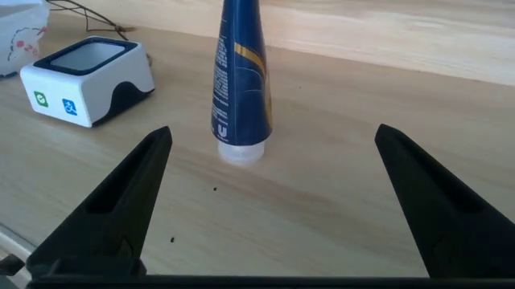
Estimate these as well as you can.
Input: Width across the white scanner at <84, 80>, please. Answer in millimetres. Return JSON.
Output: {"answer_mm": 151}
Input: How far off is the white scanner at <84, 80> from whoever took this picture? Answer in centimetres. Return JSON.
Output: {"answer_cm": 27.4}
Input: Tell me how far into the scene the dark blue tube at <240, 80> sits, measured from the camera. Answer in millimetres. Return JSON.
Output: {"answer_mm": 199}
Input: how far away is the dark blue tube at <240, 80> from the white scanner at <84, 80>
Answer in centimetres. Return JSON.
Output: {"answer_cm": 18.6}
